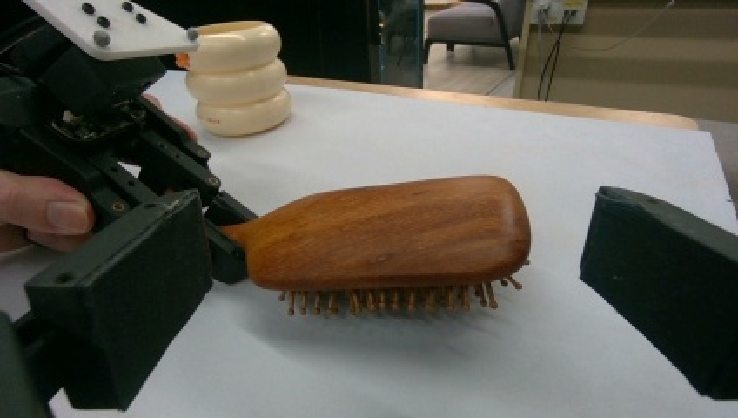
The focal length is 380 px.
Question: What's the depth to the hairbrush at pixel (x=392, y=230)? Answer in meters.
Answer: approx. 0.162 m

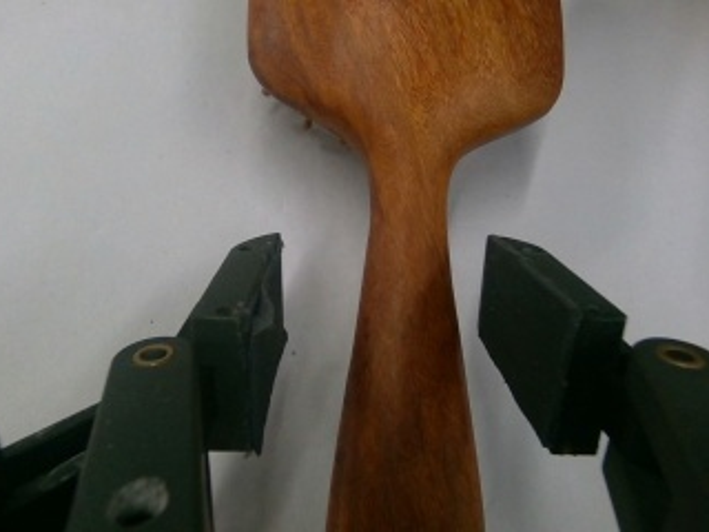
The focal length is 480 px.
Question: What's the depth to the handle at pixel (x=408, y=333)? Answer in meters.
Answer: approx. 0.097 m

